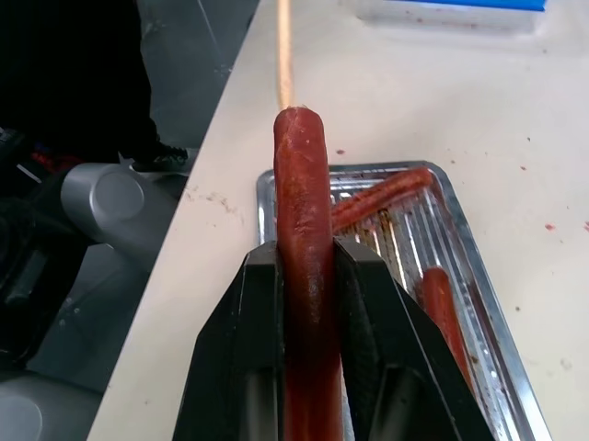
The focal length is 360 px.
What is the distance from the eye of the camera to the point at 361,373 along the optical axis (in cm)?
6.5

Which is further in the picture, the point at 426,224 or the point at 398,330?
the point at 426,224

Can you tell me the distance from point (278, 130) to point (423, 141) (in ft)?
0.71

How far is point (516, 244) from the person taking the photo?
0.24 metres

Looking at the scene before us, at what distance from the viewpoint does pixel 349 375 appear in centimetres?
7.2

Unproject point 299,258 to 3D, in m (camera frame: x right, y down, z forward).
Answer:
(0.002, 0.009, 0.086)

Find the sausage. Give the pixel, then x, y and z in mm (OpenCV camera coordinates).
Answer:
(301, 221), at (3, 1, 88)

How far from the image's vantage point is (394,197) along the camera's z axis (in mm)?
241

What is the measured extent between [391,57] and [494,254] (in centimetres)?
20.9

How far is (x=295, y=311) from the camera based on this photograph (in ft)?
0.28

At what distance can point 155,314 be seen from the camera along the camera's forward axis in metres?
0.21

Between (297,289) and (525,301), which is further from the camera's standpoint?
(525,301)

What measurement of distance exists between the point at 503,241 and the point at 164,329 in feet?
0.73

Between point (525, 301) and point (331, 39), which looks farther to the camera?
point (331, 39)

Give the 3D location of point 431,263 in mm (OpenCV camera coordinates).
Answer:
(88, 28, 227)

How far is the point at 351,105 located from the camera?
30.8 centimetres

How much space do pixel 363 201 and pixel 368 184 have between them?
0.081 ft

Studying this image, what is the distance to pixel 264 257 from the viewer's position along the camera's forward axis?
0.275 feet
